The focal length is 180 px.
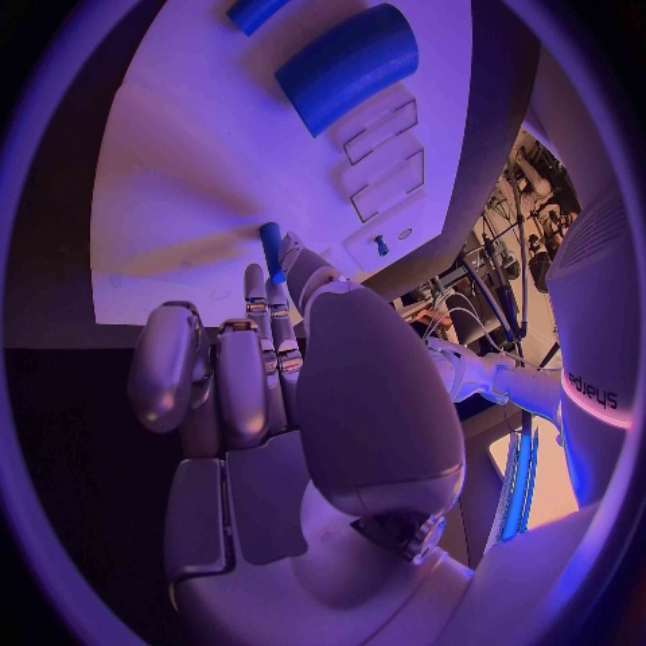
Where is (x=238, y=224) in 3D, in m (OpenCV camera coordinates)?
(-0.066, -0.065, 0.134)

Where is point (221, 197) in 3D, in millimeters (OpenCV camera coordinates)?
(-68, -71, 106)

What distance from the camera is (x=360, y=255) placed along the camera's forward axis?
0.825ft

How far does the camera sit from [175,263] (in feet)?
0.431

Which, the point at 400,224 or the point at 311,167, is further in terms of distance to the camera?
the point at 400,224

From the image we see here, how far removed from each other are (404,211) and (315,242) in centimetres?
11.7

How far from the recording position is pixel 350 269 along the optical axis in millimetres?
286

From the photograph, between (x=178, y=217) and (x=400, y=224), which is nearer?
(x=178, y=217)

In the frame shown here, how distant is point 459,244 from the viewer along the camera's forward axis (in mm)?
399

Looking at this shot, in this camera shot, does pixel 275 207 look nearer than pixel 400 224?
Yes

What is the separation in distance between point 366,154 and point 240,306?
0.729ft

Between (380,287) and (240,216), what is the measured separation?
39.5 centimetres

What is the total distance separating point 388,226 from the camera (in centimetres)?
21.0

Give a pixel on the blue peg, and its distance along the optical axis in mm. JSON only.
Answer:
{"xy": [273, 246], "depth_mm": 131}

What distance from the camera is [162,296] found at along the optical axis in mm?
158

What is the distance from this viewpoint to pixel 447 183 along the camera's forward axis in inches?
6.75

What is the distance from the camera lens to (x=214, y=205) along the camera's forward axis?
0.355 feet

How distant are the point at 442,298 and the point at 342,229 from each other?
1.308m
